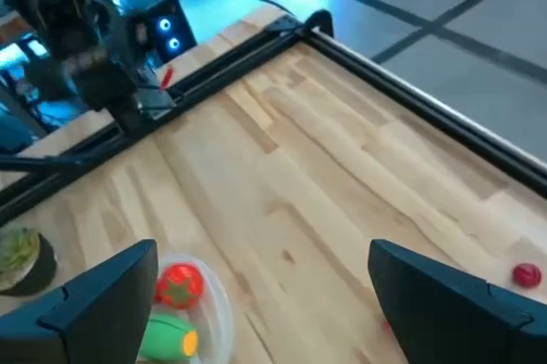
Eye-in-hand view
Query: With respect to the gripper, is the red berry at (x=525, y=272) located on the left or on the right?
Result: Right.
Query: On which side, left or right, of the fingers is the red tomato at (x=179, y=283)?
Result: Left.
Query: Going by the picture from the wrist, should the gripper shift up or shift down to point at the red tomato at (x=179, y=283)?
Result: Down.
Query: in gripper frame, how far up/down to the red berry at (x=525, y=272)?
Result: 145 mm down.
